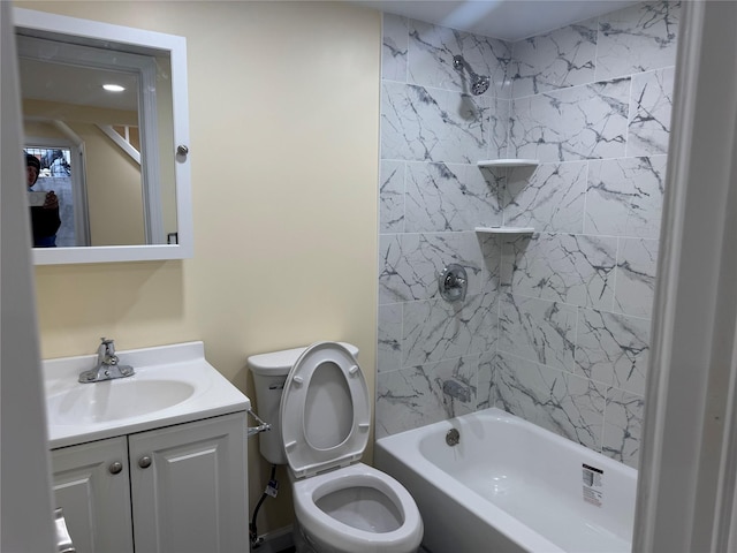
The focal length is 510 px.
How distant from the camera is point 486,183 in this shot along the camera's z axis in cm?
274

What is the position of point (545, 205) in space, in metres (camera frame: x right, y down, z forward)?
(0.89, -0.36, 2.58)

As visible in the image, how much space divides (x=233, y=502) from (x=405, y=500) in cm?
65

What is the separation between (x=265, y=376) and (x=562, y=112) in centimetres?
185

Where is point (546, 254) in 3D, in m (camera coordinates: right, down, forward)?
(0.90, -0.11, 2.59)

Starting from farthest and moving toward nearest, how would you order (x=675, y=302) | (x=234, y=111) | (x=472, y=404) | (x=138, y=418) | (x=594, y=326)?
1. (x=472, y=404)
2. (x=594, y=326)
3. (x=234, y=111)
4. (x=138, y=418)
5. (x=675, y=302)

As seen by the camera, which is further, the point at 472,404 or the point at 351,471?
the point at 472,404

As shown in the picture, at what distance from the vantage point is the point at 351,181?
233 cm

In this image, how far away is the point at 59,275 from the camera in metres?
1.76

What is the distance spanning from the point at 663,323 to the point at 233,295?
1800mm

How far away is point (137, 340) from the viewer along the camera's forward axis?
1.93 meters

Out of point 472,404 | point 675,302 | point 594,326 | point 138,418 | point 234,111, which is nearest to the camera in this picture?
point 675,302

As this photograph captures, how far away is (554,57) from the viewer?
98.1 inches

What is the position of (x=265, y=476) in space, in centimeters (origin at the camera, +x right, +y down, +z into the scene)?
(-45, 88, 226)

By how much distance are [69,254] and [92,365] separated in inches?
16.5

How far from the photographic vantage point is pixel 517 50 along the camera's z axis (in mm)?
2688

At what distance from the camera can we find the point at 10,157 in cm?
31

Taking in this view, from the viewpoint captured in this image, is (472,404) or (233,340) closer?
(233,340)

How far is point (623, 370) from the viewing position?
2275 mm

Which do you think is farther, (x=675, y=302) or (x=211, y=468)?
(x=211, y=468)

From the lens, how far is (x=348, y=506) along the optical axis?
7.01 ft

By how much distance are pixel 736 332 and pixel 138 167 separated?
1831mm

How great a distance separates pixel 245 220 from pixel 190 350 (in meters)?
0.56
